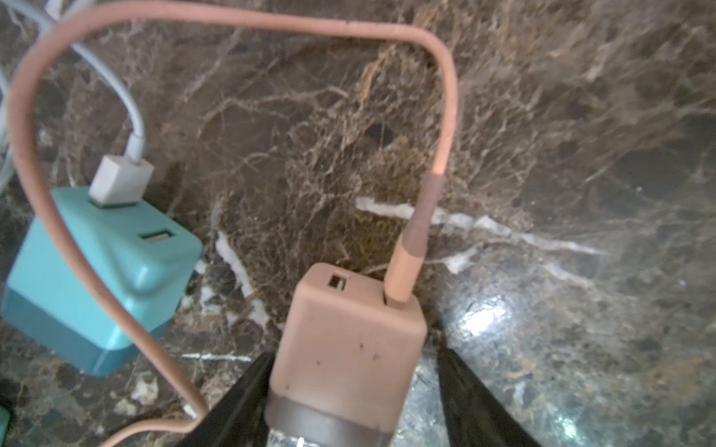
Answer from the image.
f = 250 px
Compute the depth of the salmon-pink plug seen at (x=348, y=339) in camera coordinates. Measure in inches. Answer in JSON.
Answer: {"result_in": 2.7}
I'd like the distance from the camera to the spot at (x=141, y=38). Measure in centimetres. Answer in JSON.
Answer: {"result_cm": 8.7}
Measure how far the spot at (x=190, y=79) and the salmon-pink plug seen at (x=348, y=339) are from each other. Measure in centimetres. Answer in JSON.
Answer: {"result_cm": 9.7}
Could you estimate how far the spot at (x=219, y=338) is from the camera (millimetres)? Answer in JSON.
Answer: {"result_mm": 104}
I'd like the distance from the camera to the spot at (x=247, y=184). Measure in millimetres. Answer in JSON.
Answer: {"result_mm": 92}
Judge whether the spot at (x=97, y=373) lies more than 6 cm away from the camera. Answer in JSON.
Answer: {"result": true}
